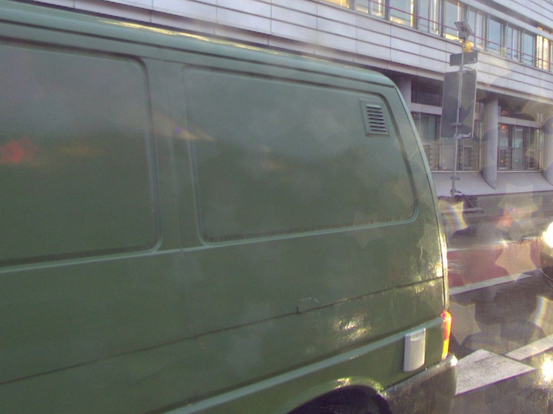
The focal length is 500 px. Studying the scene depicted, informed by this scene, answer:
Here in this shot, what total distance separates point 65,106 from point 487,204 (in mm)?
17346

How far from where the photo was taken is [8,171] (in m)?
1.13

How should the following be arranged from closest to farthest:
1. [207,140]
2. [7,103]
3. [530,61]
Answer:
[7,103] → [207,140] → [530,61]

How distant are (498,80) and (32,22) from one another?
20.6 m

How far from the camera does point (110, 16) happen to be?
144 centimetres

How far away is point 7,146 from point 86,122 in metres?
0.20

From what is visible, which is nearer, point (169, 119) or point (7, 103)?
point (7, 103)

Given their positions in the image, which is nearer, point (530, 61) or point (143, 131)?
point (143, 131)

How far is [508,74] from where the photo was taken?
1931 centimetres

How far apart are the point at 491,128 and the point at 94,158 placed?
21236 millimetres

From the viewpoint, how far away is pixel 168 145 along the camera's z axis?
146cm

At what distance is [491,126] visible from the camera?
20.0 meters

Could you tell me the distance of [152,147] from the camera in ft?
4.25

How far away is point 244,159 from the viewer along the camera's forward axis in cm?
160

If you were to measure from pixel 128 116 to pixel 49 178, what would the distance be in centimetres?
23

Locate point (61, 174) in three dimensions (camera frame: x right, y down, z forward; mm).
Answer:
(-472, -74, 1179)

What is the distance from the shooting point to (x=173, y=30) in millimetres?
1511

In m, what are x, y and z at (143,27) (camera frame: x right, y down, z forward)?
(-0.38, -0.50, 1.46)

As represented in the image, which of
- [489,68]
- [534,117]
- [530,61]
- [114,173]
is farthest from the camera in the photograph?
[534,117]

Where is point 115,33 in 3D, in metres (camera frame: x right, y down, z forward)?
(-0.42, -0.44, 1.35)

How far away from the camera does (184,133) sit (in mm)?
1527

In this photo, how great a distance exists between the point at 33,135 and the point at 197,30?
2.13 ft

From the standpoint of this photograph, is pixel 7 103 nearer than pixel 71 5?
Yes
